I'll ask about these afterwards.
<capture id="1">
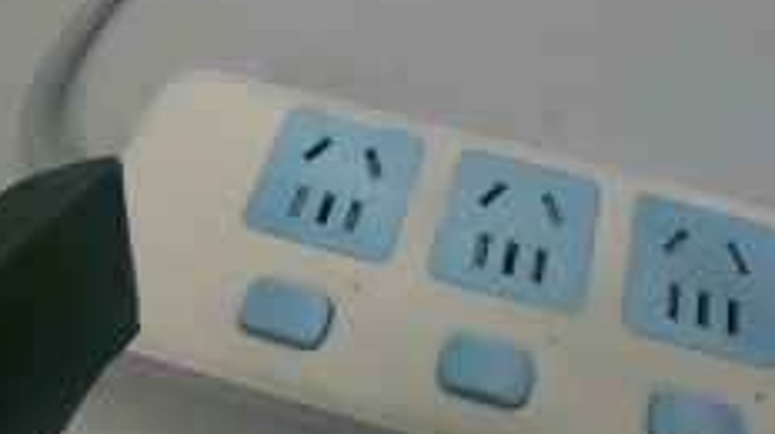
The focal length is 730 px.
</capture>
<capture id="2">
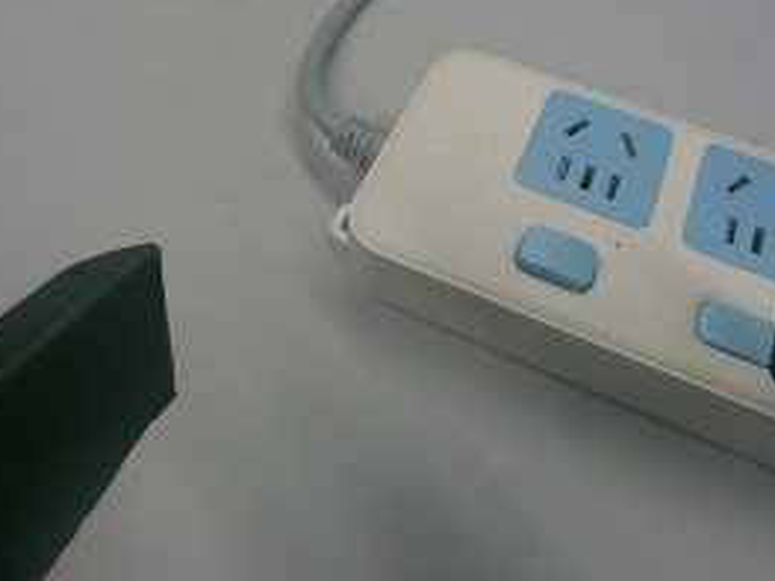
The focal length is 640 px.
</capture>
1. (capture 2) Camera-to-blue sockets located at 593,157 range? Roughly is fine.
Maybe 6 inches.
